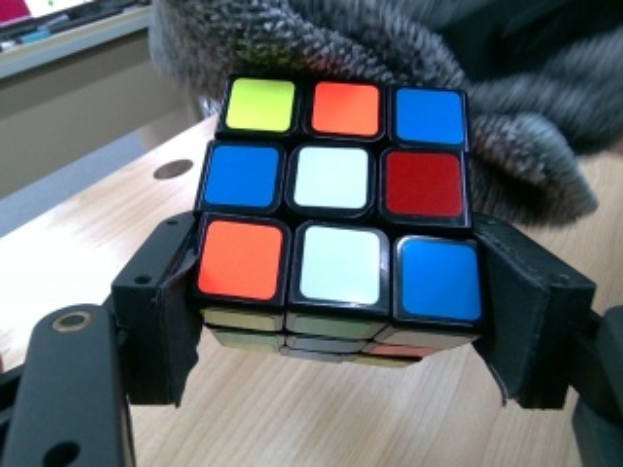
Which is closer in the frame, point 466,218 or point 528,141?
point 466,218

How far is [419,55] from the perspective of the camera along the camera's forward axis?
11.3 centimetres

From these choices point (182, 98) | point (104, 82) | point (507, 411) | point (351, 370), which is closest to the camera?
point (507, 411)

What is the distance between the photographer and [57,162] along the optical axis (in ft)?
4.71

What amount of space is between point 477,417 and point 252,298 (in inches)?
6.68

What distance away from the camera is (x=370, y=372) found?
226mm

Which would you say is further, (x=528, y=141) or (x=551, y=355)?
(x=528, y=141)

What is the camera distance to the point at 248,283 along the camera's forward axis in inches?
2.92

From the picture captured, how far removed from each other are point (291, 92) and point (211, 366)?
19.6 cm

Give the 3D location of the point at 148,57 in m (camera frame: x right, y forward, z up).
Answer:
(-0.657, 1.661, 0.711)

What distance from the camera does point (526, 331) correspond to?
0.217 ft

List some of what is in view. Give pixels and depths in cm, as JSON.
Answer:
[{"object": "cube", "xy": [333, 220], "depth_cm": 8.1}]

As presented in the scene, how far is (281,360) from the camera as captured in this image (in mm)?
242

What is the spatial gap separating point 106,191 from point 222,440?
36.2 cm

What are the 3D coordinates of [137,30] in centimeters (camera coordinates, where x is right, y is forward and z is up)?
(-67.2, 158.0, 78.3)

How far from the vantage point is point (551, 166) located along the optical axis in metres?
0.12

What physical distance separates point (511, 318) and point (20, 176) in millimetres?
1633

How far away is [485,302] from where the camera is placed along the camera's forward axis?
76mm
